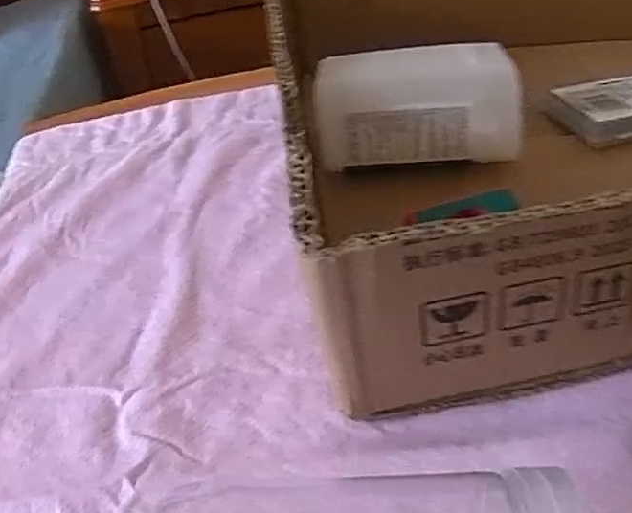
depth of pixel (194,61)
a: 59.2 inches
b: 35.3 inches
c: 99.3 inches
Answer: b
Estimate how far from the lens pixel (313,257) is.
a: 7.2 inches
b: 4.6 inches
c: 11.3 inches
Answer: a
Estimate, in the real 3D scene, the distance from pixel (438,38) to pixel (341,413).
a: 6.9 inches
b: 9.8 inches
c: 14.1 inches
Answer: b
